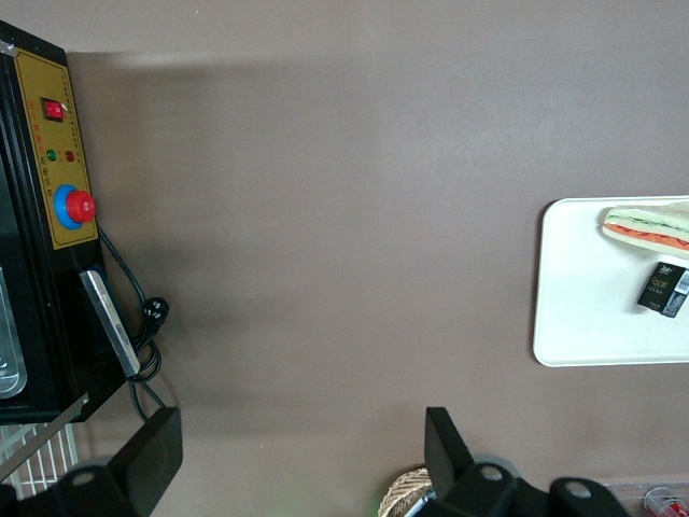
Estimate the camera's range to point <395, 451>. Depth: 0.672 m.
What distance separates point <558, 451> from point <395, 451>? The distance is about 0.265 m.
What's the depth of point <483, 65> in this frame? Approximately 0.555 m.
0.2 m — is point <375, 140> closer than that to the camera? no
